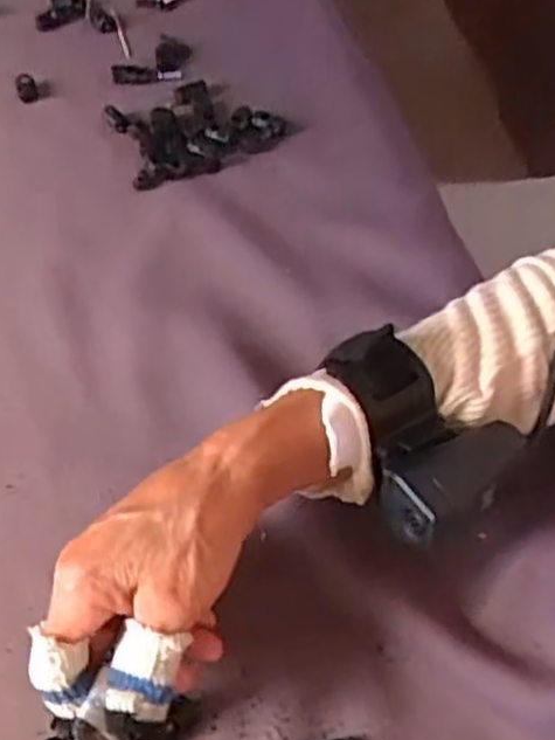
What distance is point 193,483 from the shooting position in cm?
31.7

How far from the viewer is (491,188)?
131.4 cm

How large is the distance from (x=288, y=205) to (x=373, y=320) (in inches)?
3.89

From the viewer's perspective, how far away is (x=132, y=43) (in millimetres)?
628

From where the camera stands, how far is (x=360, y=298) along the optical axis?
486 millimetres

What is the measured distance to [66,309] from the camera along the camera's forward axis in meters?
0.48

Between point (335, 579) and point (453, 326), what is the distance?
0.13 m

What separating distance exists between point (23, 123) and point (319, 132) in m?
0.21

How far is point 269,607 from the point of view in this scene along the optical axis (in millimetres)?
379

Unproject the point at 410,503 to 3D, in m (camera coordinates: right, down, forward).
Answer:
(0.051, 0.054, 0.331)

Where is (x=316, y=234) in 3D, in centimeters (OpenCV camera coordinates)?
(2.0, -8.1, 51.0)

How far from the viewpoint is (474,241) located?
52.27 inches

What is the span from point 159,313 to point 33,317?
77 millimetres

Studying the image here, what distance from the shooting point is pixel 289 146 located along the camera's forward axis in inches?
21.90

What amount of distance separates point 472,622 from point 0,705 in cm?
21.6

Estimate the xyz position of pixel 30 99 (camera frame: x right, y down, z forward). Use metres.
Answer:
(-0.180, -0.194, 0.585)

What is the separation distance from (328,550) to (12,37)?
1.553ft

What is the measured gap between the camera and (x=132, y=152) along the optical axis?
1.801 ft
